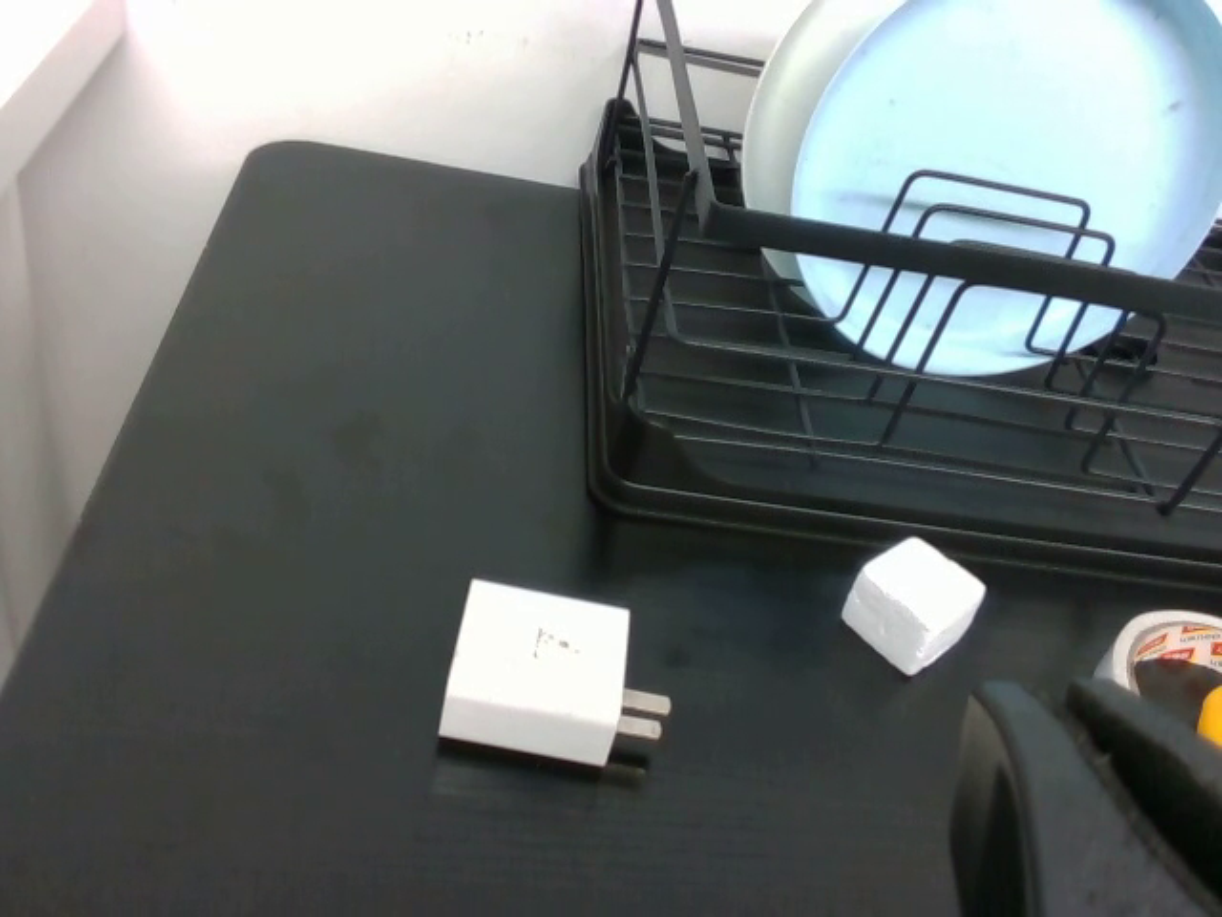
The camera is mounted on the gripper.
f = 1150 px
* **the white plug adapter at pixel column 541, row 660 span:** 0.068 m
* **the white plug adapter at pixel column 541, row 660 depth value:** 0.347 m
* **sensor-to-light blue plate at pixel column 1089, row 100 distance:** 0.467 m
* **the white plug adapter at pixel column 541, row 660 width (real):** 0.049 m
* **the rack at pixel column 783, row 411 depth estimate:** 0.497 m
